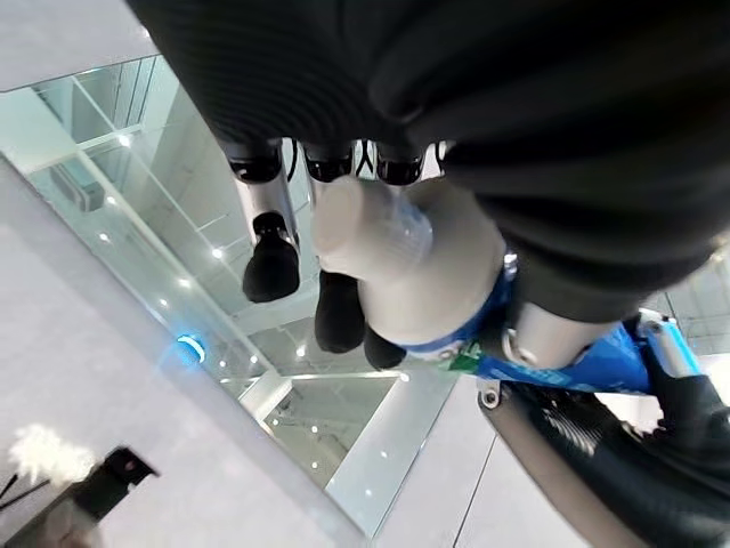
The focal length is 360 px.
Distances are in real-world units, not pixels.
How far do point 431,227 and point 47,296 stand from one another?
49.6cm

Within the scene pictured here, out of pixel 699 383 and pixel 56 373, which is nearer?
pixel 699 383

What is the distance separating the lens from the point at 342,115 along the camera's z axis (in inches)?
2.93

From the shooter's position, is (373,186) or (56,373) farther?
(56,373)

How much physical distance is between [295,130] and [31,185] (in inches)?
20.57

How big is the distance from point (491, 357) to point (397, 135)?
89mm

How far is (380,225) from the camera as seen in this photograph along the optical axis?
91 mm

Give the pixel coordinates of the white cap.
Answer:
(375, 232)

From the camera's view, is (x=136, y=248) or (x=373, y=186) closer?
(x=373, y=186)

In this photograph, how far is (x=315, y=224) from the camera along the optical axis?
0.105 meters

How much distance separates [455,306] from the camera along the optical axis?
0.107 meters

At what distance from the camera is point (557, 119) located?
0.152ft

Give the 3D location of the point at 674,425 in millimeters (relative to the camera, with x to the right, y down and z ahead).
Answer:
(131, 55, 153)

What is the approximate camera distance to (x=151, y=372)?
461 millimetres

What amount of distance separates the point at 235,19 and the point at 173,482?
0.538 m

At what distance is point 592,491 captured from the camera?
15.2cm

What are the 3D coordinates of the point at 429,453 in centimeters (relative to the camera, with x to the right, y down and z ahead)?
(12.2, 33.5, 76.1)

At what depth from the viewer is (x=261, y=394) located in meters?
0.555
